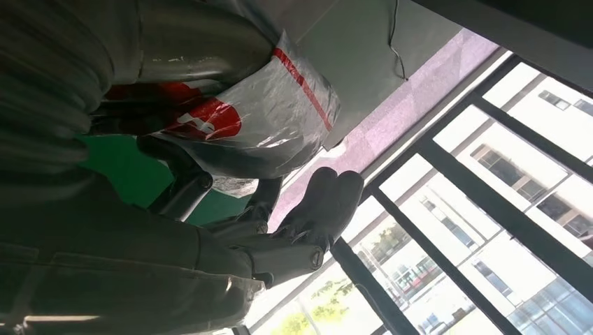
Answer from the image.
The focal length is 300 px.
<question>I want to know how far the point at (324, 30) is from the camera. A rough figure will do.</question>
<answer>about 39 centimeters</answer>
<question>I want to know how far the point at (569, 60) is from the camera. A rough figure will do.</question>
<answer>about 19 centimeters</answer>
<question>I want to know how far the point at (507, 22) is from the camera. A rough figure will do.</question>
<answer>about 21 centimeters</answer>
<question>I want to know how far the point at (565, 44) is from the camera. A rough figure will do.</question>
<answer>about 19 centimeters</answer>
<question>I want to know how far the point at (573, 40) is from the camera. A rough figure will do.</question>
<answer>about 18 centimeters</answer>
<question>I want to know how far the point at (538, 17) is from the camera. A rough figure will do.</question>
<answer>about 19 centimeters</answer>
